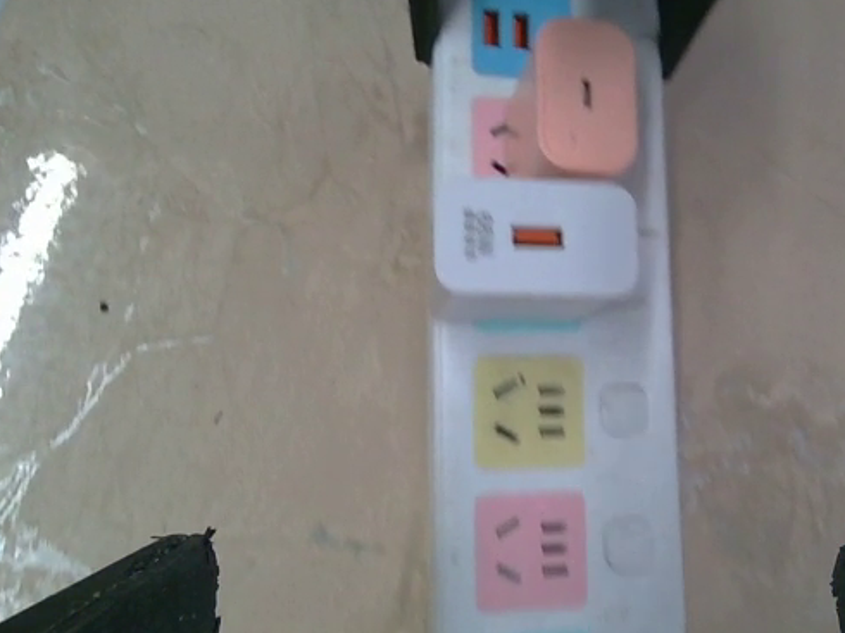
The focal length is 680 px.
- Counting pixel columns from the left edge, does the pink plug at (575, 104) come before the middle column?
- No.
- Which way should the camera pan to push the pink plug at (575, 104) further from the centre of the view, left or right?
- Left.
